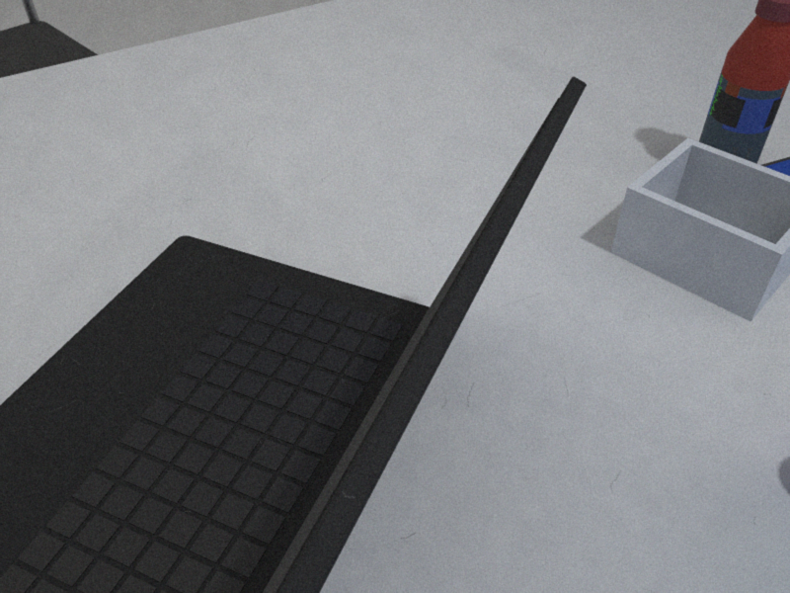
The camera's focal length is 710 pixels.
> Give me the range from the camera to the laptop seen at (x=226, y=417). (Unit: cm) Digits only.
41.2
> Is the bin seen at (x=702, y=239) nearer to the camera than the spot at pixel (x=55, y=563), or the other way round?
spot at pixel (x=55, y=563)
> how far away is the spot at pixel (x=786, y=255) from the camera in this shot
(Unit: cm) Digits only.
45.6
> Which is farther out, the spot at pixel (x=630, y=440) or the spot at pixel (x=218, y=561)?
spot at pixel (x=630, y=440)
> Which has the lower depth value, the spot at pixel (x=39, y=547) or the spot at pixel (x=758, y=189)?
spot at pixel (x=39, y=547)
